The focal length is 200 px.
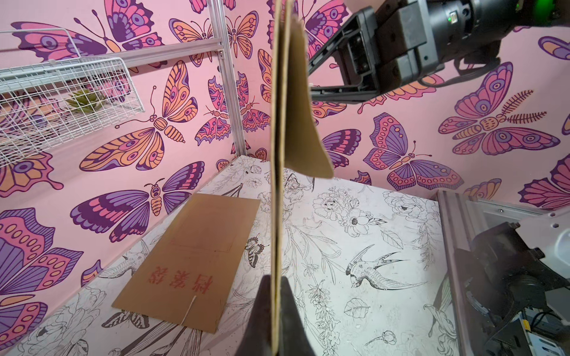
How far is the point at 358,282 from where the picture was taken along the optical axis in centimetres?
41.8

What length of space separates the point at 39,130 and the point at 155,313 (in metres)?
0.395

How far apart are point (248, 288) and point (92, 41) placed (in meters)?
0.585

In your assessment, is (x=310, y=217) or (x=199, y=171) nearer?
(x=310, y=217)

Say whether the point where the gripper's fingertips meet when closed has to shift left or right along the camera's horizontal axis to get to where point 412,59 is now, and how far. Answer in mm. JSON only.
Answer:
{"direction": "right", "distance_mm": 101}

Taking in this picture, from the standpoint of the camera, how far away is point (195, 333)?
1.208ft

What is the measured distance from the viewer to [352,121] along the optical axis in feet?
2.039

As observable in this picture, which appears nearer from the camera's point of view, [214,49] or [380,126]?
[380,126]

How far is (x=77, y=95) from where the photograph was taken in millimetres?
359

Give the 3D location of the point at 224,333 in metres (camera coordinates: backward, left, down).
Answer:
(-0.365, 0.092, 0.272)

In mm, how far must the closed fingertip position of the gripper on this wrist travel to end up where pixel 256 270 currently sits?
396

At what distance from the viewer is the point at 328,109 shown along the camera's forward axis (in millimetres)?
637

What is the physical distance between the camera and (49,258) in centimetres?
41.6

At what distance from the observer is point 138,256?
508mm

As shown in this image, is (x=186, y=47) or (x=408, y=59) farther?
(x=186, y=47)

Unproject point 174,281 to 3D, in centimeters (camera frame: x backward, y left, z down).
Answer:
(-44.8, 22.6, 22.4)

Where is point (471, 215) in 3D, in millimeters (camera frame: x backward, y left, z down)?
(-521, -512, 99)

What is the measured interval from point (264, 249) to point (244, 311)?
0.136m

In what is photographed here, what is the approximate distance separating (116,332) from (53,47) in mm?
517

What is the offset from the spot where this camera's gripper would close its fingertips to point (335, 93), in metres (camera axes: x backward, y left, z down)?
(-0.090, -0.056, -0.121)

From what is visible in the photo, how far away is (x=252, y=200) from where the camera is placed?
64.1cm

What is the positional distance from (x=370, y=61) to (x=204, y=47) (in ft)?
2.021

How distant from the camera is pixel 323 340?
347mm

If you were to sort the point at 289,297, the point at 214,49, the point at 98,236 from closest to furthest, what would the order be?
the point at 289,297 → the point at 98,236 → the point at 214,49

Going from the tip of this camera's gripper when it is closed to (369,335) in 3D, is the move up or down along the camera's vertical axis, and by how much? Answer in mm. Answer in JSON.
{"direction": "down", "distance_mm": 211}

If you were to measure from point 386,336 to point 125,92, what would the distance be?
726mm

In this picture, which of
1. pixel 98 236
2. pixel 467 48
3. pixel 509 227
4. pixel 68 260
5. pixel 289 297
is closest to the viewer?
pixel 289 297
